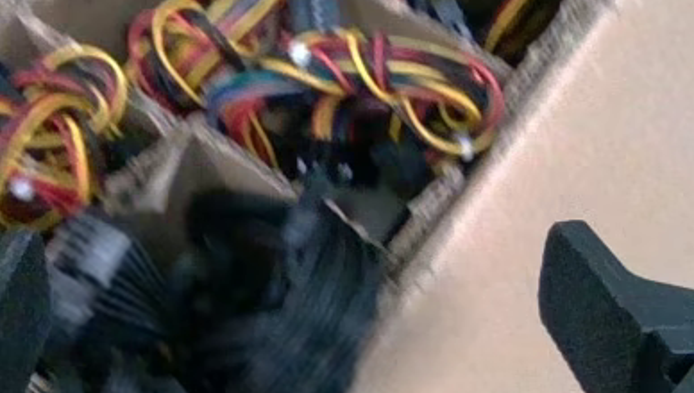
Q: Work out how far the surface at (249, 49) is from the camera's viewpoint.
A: Approx. 0.262 meters.
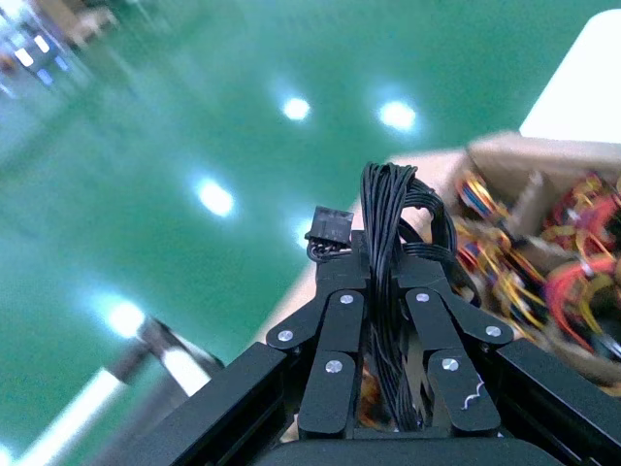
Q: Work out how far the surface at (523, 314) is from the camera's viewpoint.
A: Approx. 0.352 meters.
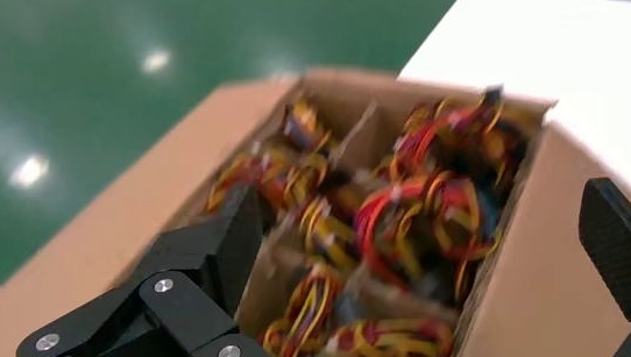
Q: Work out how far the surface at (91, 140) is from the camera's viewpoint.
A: Approx. 2.104 meters.
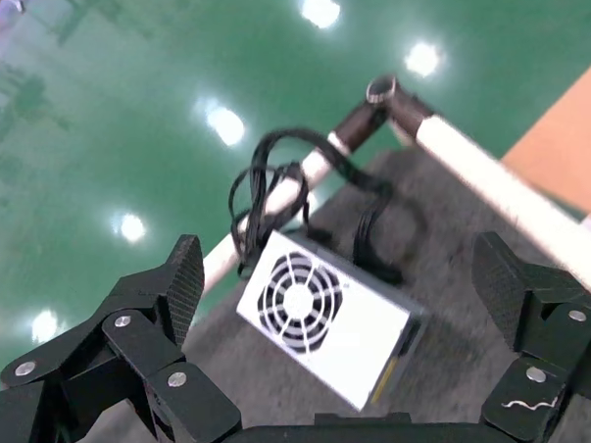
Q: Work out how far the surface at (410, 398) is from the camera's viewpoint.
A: Approx. 0.356 meters.
